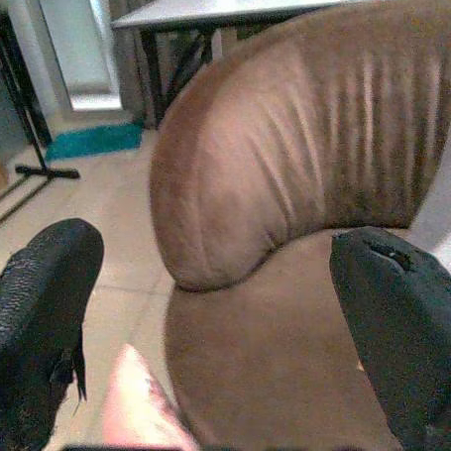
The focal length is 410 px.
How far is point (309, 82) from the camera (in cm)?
65.3
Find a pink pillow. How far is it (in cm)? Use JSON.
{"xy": [138, 416], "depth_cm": 55.4}
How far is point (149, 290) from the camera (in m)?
1.18
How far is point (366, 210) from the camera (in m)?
0.70
